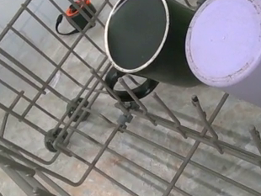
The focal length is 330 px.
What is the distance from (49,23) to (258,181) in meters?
0.650

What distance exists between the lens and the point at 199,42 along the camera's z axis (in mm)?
213

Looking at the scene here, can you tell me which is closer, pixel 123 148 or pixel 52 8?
pixel 123 148

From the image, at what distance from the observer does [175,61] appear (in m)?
0.300

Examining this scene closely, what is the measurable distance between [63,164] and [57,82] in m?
0.183

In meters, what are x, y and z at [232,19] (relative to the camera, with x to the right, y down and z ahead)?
(0.061, -0.046, 0.196)

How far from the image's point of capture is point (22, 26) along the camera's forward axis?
0.767 meters

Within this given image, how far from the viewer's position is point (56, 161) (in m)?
0.473

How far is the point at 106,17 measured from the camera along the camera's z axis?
62.5 cm

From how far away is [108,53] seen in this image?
330 millimetres

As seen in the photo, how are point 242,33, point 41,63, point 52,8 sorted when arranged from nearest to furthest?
point 242,33 → point 41,63 → point 52,8

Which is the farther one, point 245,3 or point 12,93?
point 12,93

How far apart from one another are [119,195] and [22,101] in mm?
333

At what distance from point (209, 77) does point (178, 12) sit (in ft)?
0.359

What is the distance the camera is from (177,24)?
0.289m

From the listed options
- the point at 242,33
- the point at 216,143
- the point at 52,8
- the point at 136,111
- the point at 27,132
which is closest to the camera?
the point at 242,33

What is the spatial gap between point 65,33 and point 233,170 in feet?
1.561

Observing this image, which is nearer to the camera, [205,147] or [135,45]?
[135,45]

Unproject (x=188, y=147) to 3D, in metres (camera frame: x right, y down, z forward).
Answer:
(0.064, 0.055, 0.355)

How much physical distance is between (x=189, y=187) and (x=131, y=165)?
0.085 meters

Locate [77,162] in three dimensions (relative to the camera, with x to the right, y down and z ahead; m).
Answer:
(-0.070, 0.088, 0.444)

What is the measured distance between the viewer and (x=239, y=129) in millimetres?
333

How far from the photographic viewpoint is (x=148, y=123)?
409mm
